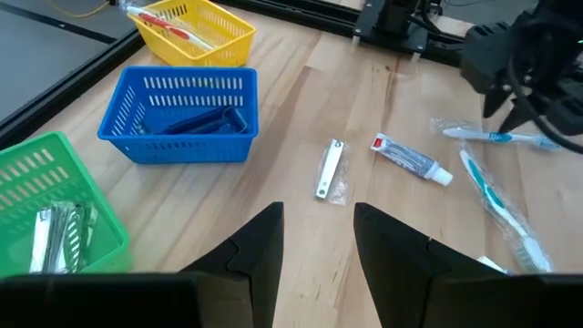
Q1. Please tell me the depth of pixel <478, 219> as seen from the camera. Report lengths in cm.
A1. about 32.5 cm

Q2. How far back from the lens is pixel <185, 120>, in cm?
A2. about 35.5 cm

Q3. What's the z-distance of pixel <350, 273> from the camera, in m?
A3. about 0.276 m

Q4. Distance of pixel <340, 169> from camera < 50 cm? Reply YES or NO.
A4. YES

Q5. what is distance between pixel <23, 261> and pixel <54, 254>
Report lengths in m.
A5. about 0.034 m

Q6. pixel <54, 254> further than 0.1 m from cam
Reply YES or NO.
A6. YES

